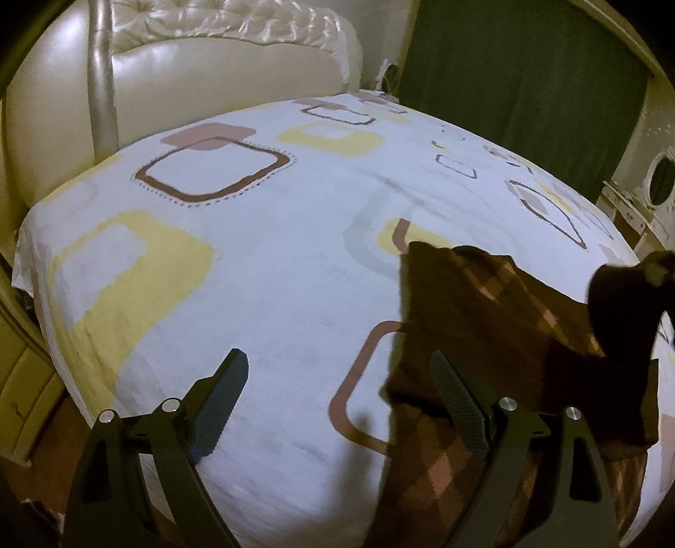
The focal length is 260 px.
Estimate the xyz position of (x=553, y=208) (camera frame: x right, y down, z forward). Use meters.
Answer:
(0.611, -0.211, 0.524)

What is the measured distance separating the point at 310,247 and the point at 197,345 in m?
0.13

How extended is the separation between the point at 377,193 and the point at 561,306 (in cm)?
28.8

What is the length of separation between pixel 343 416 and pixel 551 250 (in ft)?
1.44

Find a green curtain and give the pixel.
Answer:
[527,84]

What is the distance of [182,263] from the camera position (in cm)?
19.9

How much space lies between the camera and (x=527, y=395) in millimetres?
147

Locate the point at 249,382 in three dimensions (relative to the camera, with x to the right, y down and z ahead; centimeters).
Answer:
(-5.5, 6.2, 14.3)

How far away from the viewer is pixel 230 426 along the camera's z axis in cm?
12.1

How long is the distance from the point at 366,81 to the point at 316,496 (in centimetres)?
253.3

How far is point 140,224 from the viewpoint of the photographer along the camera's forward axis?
225mm

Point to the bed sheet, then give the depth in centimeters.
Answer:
[273, 253], 22.5 centimeters

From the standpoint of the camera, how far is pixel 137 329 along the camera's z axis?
14.7 centimetres

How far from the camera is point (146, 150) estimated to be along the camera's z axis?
14.14 inches

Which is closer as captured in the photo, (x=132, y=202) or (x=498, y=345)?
(x=498, y=345)

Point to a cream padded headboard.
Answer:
(190, 63)

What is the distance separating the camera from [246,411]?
13.0 centimetres

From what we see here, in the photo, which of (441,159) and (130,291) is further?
(441,159)

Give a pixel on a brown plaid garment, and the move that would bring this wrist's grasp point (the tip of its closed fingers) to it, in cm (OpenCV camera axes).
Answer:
(485, 312), offset (13.0, -0.8, 7.1)

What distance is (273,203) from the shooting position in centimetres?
28.3

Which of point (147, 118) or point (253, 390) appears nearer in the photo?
point (253, 390)
